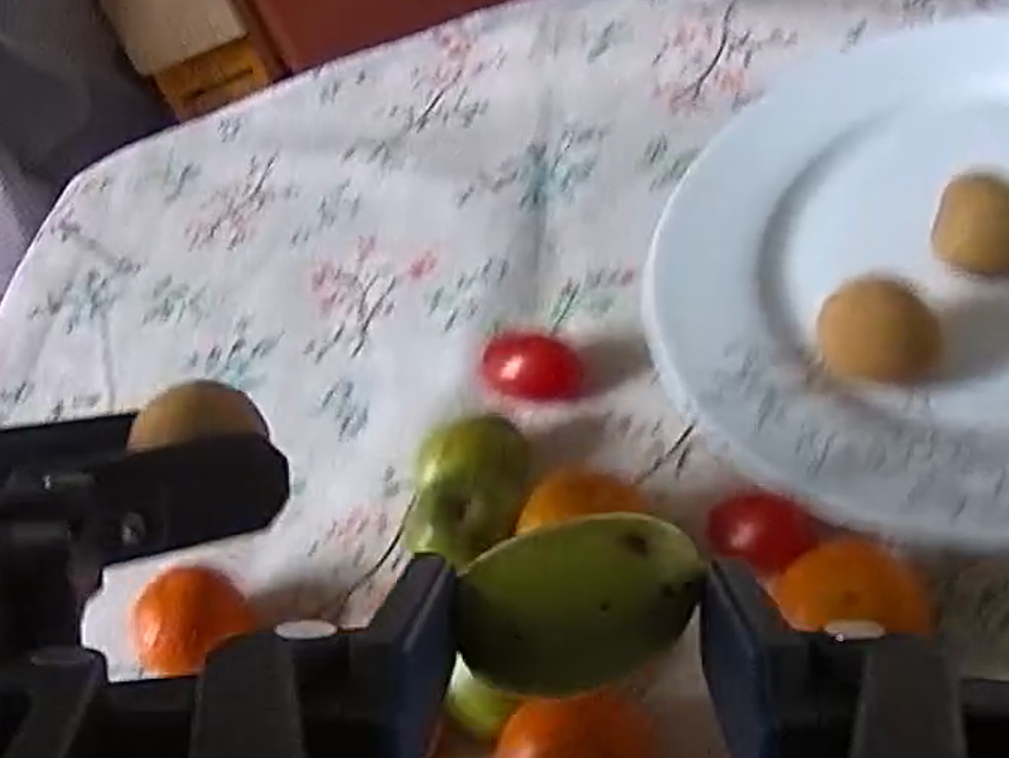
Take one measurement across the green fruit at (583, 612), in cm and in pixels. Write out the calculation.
Real span ≈ 2.2 cm
Edges: (554, 524), (607, 683)
Span in the image = √((607 − 554)² + (683 − 524)²) = 168 px
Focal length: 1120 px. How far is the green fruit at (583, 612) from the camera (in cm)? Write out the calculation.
Distance from the camera = focal length × real span / span in the image = 1120 × 2.2 / 168 = 14.7 cm
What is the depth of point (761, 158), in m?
0.339
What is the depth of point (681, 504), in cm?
26.9
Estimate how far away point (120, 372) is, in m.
0.395
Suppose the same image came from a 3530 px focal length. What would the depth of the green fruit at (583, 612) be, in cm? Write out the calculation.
Distance from the camera = focal length × real span / span in the image = 3530 × 2.2 / 168 = 46.2 cm
